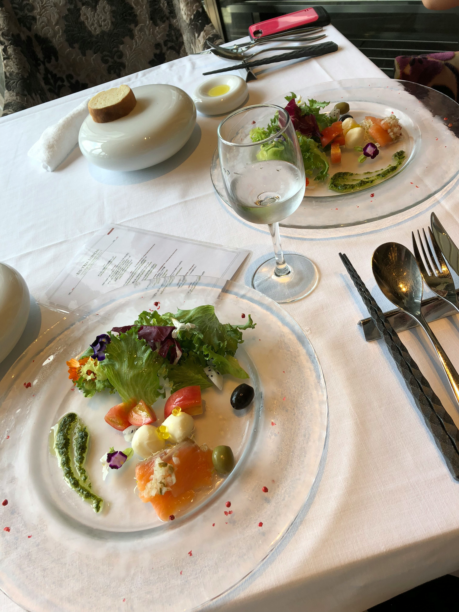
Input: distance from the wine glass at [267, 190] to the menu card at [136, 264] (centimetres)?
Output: 18.0 cm
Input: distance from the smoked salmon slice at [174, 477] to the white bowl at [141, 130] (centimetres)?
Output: 42.5 cm
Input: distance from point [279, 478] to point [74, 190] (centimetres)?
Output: 47.6 cm
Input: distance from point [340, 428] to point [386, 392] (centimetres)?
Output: 4.8 cm
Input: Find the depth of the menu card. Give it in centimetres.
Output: 57.9 cm
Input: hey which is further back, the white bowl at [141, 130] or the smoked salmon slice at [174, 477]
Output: the white bowl
